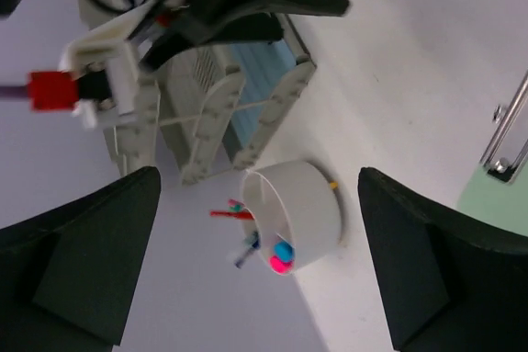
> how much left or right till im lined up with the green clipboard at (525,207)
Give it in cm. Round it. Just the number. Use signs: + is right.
20
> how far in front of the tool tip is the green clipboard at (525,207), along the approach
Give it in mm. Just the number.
51
